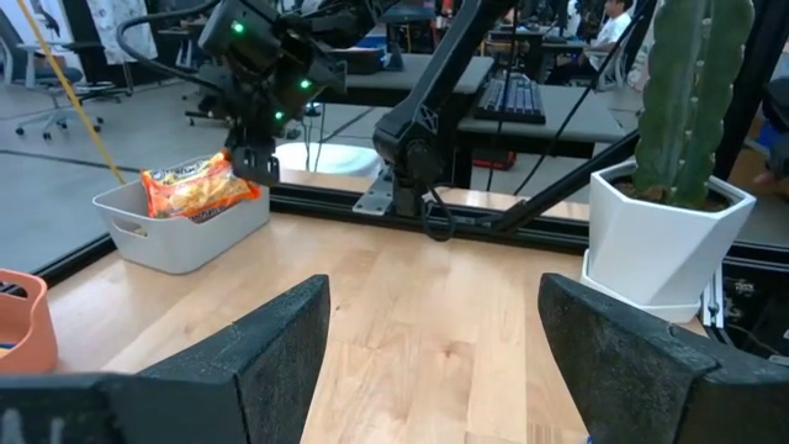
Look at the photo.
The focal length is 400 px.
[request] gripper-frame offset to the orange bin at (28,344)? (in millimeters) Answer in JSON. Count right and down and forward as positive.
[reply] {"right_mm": -312, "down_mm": 146, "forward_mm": 173}
